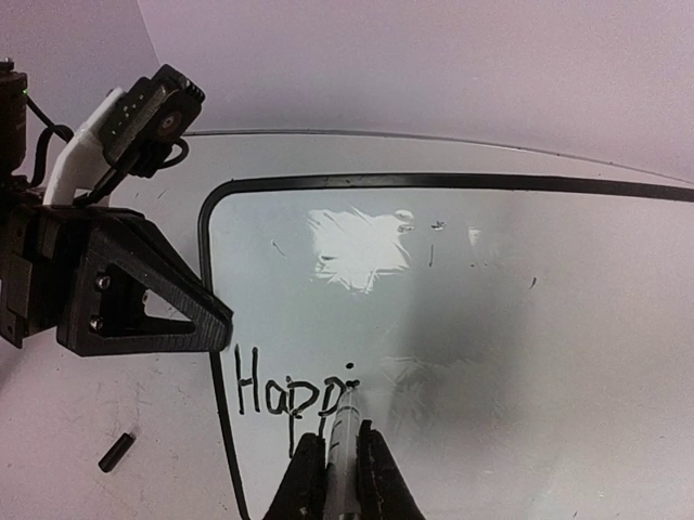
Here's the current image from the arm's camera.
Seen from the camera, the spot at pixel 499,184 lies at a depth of 13cm.
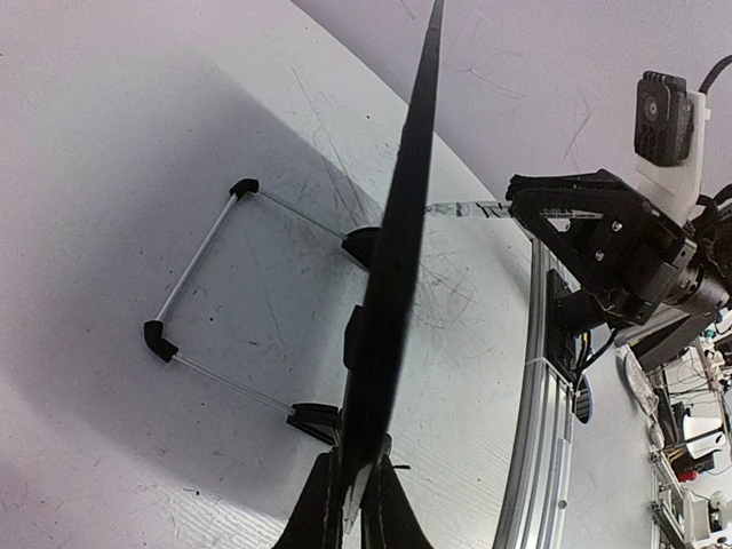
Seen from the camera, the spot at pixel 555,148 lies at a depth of 56cm.
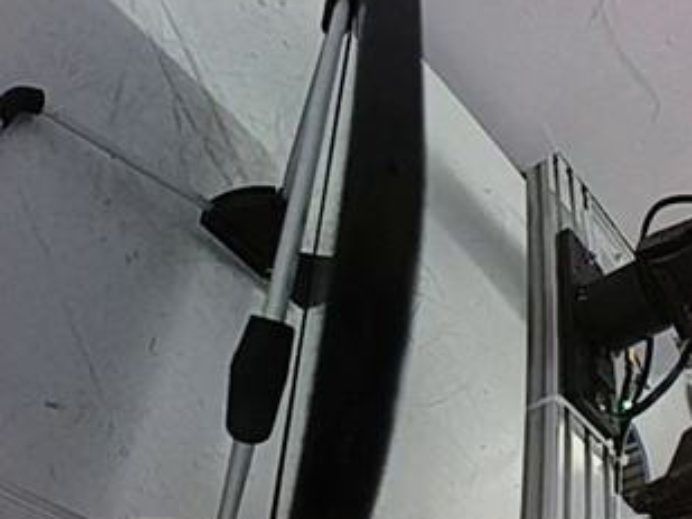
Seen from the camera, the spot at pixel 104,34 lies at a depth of 34cm.
